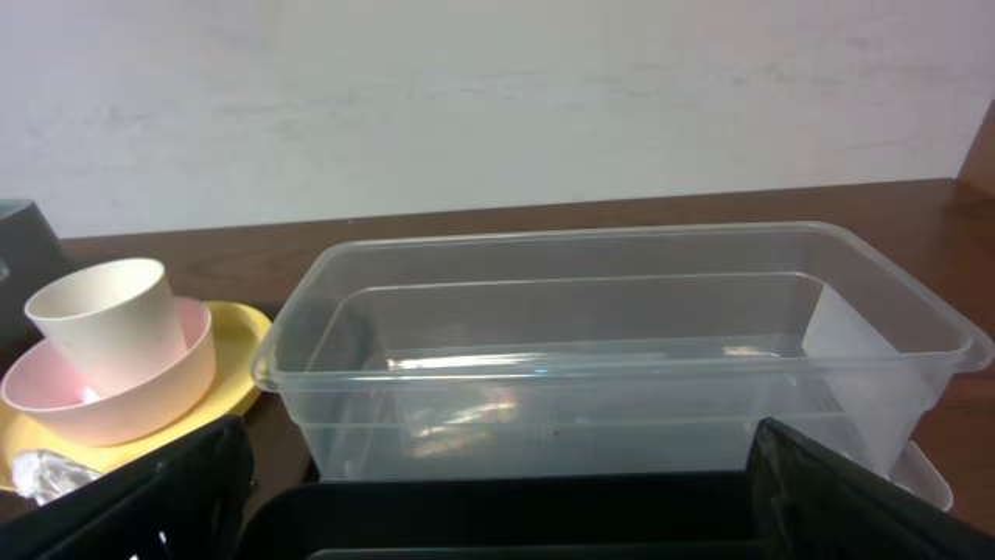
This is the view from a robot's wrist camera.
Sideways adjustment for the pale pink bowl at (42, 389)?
left 27.9 cm
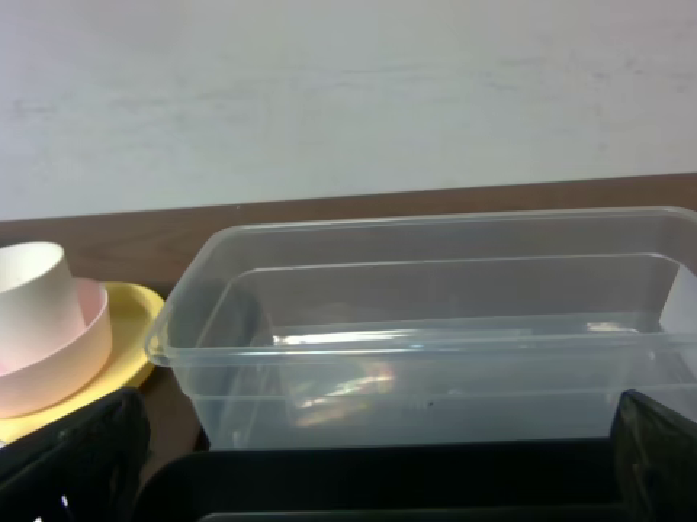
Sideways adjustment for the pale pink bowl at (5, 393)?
left 23.2 cm
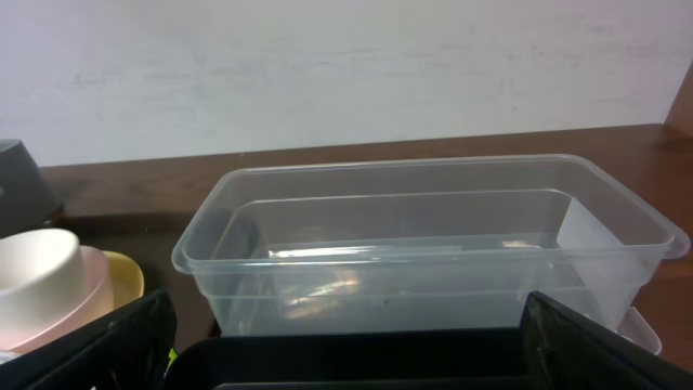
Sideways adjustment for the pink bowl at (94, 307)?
left 19.6 cm
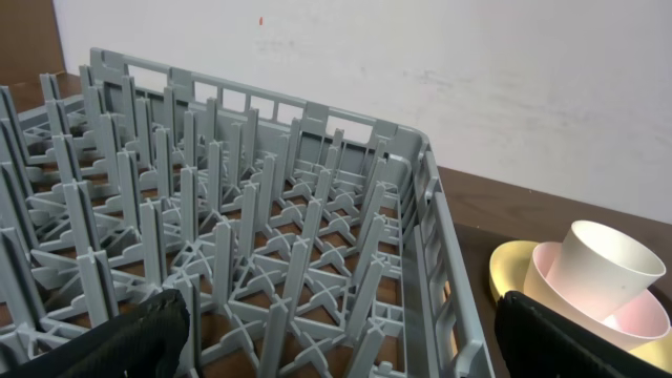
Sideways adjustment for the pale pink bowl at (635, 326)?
right 27.2 cm
